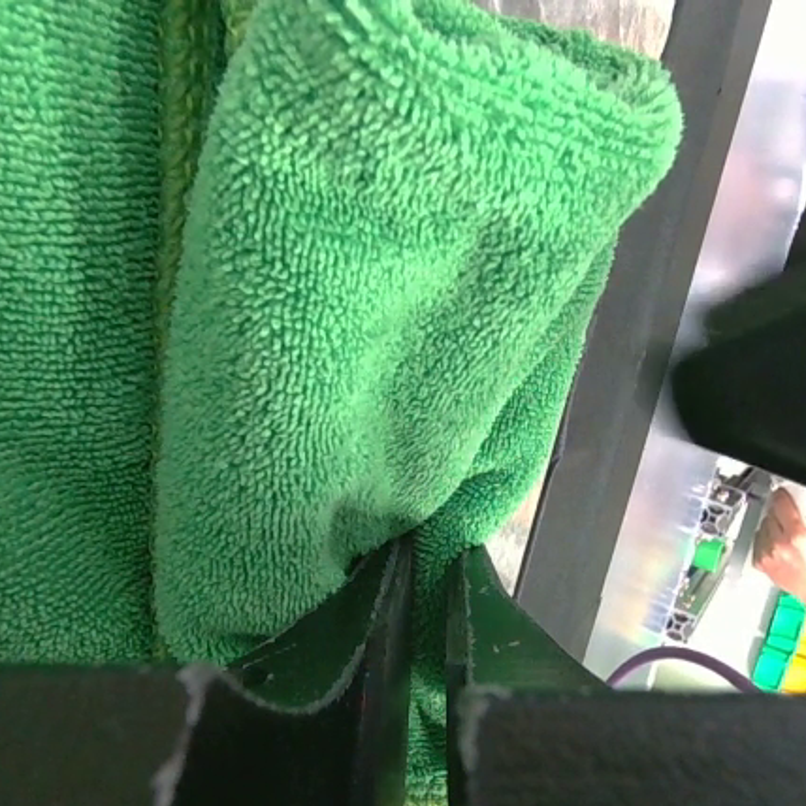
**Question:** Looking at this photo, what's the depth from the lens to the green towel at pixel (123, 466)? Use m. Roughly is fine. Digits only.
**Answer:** 0.10

